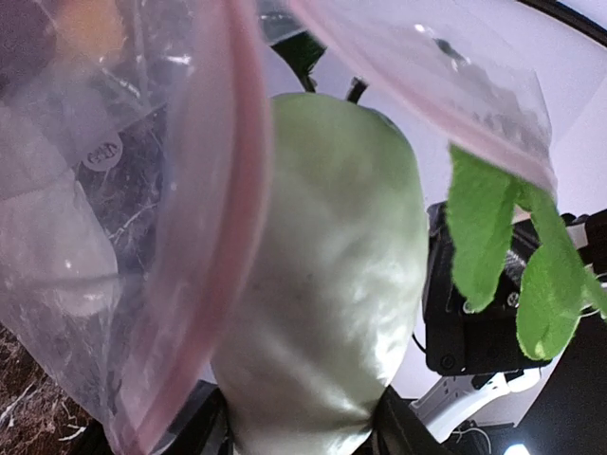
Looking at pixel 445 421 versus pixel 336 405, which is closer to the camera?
pixel 336 405

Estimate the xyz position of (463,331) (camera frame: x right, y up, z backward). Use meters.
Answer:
(0.080, -0.049, -0.136)

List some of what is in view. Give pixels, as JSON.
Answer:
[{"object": "white radish", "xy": [322, 284]}]

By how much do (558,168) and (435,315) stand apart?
617mm

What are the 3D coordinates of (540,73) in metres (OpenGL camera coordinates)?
(0.485, 0.307, -0.466)

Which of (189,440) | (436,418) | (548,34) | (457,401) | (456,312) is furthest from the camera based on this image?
(548,34)

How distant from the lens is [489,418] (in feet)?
2.308

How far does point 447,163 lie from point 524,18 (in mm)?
368

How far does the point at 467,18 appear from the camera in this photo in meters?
0.455

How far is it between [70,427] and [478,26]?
871 mm

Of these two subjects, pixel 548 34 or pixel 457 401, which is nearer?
pixel 457 401

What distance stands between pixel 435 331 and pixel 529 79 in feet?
2.002

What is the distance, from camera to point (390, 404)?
0.077m

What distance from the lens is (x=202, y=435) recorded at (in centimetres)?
6.7

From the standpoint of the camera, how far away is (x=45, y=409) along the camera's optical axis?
0.733 feet

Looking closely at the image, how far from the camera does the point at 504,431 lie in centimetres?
70.7

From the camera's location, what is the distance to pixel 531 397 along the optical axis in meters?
0.677

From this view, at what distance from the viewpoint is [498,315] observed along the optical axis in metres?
0.127
